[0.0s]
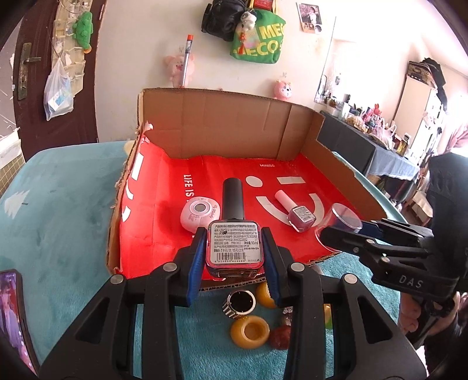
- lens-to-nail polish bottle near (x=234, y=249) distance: 4 inches
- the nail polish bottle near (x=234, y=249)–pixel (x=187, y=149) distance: 11 inches
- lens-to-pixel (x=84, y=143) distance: 37 inches
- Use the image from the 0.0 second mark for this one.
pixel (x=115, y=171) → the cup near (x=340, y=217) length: 14 inches
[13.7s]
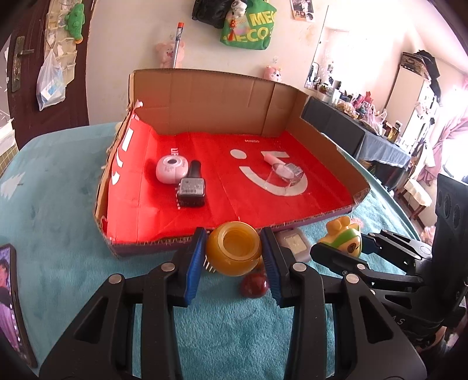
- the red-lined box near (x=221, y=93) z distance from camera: 13 inches
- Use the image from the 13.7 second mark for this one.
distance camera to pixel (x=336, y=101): 50 inches
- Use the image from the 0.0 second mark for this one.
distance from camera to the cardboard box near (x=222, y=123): 13 inches
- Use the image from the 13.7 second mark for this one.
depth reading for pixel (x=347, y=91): 54 inches
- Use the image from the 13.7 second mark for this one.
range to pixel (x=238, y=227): 4 inches
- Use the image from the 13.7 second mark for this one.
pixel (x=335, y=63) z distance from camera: 45 inches
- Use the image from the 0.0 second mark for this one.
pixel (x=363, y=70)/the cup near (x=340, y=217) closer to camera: The cup near (x=340, y=217)
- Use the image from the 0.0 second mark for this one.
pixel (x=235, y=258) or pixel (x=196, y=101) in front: Pixel (x=235, y=258)
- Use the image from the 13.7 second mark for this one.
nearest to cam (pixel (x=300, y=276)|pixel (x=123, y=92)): Pixel (x=300, y=276)
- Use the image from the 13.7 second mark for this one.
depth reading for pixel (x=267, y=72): 44 inches
